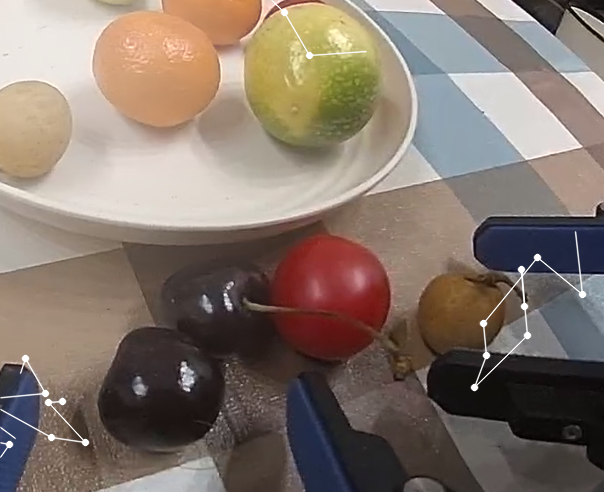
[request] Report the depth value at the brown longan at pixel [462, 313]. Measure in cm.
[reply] 19.7
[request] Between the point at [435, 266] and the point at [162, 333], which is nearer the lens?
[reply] point at [162, 333]
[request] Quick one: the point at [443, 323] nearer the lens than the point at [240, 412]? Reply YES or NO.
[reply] NO
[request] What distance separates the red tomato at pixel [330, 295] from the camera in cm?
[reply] 17.3
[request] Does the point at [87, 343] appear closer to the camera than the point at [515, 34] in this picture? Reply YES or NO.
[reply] YES
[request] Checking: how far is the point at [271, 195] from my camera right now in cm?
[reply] 23.4
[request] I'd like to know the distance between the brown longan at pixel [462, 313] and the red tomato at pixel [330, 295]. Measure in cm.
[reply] 5.6
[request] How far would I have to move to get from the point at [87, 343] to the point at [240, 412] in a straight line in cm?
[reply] 5.4
